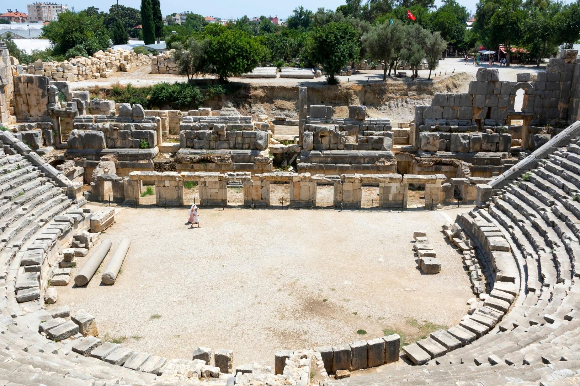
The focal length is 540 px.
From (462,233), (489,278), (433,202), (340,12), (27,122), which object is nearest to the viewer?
(489,278)

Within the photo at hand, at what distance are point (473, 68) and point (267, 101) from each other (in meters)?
22.1

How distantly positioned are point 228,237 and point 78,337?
6.21 m

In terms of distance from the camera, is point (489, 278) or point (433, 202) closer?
point (489, 278)

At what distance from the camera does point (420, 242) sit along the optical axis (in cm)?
1534

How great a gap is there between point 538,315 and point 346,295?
408 cm

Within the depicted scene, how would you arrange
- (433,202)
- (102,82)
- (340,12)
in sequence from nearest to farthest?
(433,202)
(102,82)
(340,12)

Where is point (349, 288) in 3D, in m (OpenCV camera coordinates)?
(1.42, 2.29, 13.09)

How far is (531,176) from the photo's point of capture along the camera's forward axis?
1695 cm

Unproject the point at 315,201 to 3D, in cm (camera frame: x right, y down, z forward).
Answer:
(86, 30, 1868)

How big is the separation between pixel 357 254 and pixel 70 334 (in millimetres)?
7655

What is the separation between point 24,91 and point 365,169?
14.7 m

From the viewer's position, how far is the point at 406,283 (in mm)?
13394

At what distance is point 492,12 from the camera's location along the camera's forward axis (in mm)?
63414

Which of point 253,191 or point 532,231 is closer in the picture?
point 532,231

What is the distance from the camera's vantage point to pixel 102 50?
45.4m

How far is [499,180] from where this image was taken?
57.6 feet

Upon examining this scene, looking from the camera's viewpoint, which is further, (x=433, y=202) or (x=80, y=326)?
(x=433, y=202)

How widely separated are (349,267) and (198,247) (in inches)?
168

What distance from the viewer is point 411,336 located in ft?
36.9

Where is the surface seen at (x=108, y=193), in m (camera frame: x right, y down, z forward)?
(-6.52, 0.02, 19.46)

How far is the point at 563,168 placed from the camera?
16.4 m

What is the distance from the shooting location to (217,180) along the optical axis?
18.4 metres
